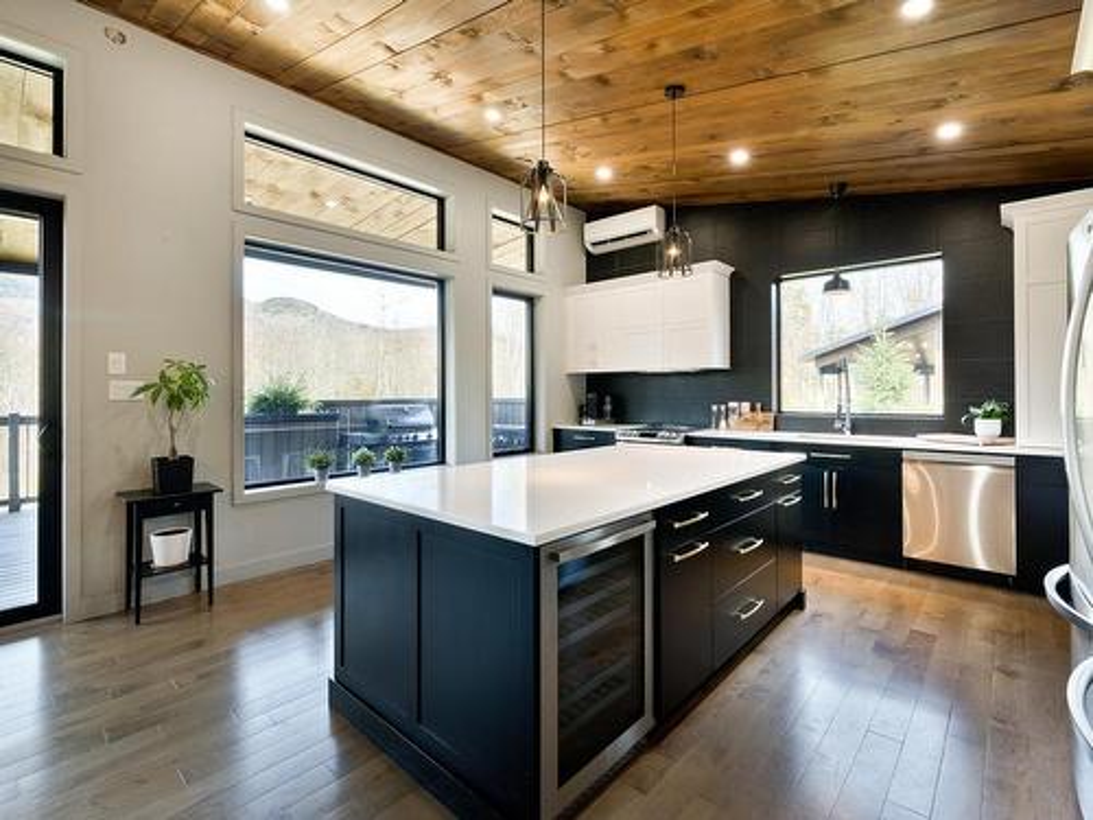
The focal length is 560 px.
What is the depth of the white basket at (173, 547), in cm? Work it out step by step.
Endpoints: (149, 547), (191, 547)
Real size: about 23.0 cm
Apparent size = 191 - 149 = 42 px
Depth = focal length * real size / apparent size = 560 * 23.0 / 42 = 306.7 cm
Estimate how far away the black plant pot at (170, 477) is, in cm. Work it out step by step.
Endpoints: (151, 474), (193, 474)
Real size: about 23.6 cm
Apparent size = 193 - 151 = 42 px
Depth = focal length * real size / apparent size = 560 * 23.6 / 42 = 314.7 cm
